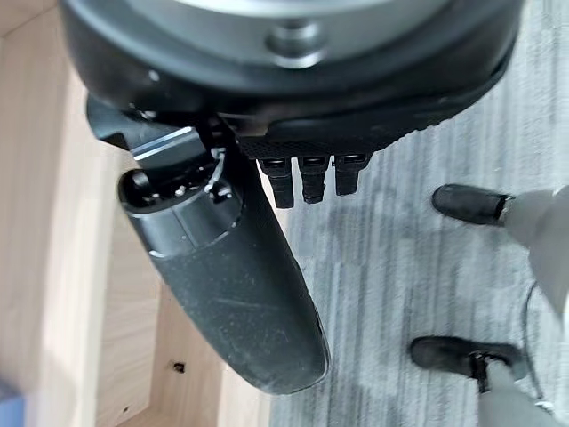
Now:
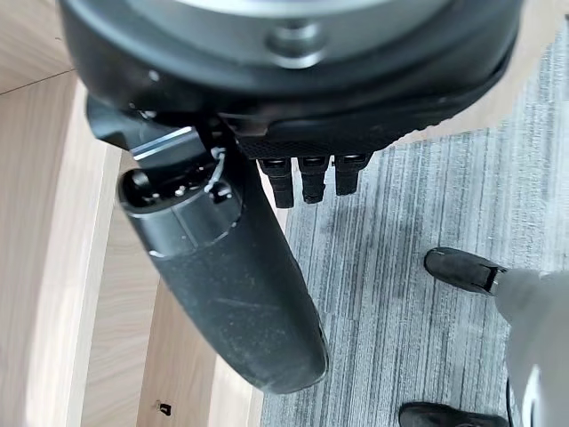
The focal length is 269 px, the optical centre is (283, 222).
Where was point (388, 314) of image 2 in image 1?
[397, 256]
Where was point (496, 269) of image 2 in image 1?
[505, 197]
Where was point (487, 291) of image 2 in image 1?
[496, 220]
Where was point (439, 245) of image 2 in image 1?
[447, 182]
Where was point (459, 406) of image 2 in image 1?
[470, 338]
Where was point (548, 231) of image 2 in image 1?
[554, 157]
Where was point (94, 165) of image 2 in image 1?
hidden
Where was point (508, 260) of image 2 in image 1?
[518, 187]
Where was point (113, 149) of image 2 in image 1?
hidden
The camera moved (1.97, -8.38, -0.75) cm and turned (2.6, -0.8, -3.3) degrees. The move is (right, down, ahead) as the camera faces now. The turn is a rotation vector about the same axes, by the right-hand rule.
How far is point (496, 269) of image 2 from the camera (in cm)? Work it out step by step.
Match in image 1: (505, 197)
Lens distortion: small
With the camera's turn undone = (505, 197) rotated by (-2.6, 0.8, 3.3) degrees = (512, 222)
Shift in y = 222 − 269 = -47 px
Pixels from centre = 222 − 222 = 0 px
Depth = (focal length × move down − pixels from centre × move ahead) ÷ shift = (269 × (-8.38) − 0 × (-0.75)) ÷ (-47) = (-2254.22 − 0) ÷ (-47) = -2254.22 ÷ (-47) = 48.0 cm
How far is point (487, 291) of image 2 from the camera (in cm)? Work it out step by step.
Match in image 1: (496, 220)
Lens distortion: small
With the camera's turn undone = (496, 220) rotated by (-2.6, 0.8, 3.3) degrees = (502, 245)
Shift in y = 245 − 291 = -46 px
Pixels from centre = 245 − 222 = 23 px
Depth = (focal length × move down − pixels from centre × move ahead) ÷ shift = (269 × (-8.38) − 23 × (-0.75)) ÷ (-46) = (-2254.22 − (-17.25)) ÷ (-46) = -2236.97 ÷ (-46) = 48.6 cm
